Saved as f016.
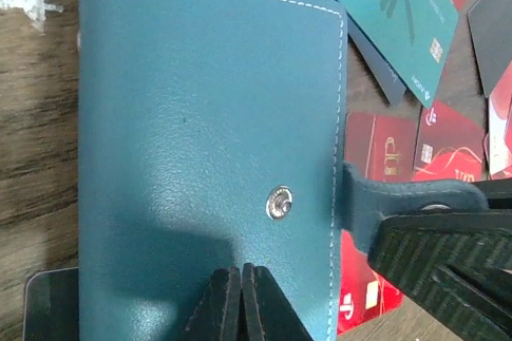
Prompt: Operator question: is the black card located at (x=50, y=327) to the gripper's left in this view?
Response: Yes.

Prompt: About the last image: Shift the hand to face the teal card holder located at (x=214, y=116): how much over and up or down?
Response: 0.6 cm to the left, 3.9 cm up.

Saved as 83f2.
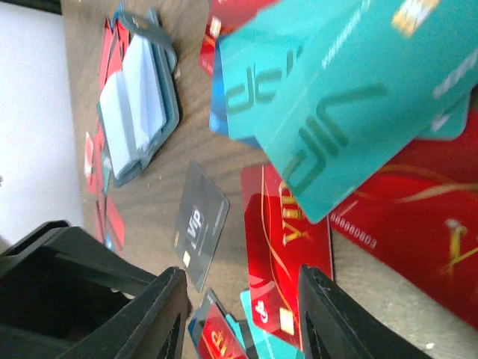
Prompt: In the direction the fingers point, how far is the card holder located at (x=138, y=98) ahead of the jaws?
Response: 18.1 cm.

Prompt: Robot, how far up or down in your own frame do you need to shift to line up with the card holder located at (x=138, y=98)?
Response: 2.9 cm up.

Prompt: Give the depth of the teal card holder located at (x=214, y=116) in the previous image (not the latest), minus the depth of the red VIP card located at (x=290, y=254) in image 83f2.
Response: -4.5 cm.

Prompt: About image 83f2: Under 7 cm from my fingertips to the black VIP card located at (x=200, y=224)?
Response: No.

